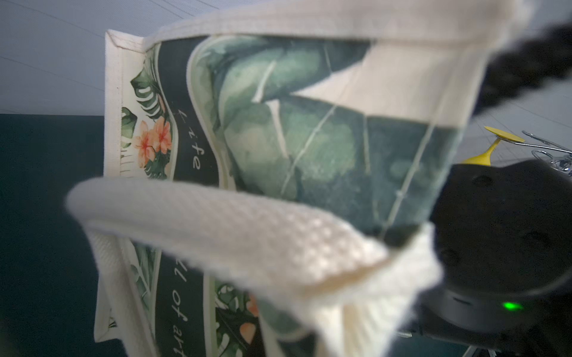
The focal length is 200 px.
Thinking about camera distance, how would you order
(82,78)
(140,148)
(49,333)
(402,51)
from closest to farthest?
(402,51) < (140,148) < (49,333) < (82,78)

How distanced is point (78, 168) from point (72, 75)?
20.2cm

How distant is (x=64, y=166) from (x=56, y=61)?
8.06 inches

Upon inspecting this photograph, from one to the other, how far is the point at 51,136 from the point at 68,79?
0.121 meters

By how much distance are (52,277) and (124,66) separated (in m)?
0.301

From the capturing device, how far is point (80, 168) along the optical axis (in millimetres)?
381

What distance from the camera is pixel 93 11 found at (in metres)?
0.376

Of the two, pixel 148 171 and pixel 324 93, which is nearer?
pixel 324 93

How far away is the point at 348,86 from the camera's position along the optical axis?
0.180 ft

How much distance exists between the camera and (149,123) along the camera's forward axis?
0.168 m

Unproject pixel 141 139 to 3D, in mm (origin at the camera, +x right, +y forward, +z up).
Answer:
(-125, 176, 27)

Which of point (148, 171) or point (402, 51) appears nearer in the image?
point (402, 51)

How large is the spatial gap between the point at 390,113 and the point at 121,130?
209 millimetres

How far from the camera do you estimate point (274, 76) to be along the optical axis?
61mm

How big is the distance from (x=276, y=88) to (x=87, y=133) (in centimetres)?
57.4

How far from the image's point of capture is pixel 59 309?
0.253 meters

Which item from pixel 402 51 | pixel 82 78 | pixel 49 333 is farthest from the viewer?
pixel 82 78

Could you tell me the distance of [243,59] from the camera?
2.66 inches

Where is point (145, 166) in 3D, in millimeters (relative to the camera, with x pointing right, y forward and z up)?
(-117, 170, 5)

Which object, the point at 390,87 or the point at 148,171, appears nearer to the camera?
the point at 390,87

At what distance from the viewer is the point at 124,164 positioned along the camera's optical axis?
16.5 cm

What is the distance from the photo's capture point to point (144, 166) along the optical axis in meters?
0.170

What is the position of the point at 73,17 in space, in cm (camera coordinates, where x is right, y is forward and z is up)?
(-39.1, 37.0, 27.1)
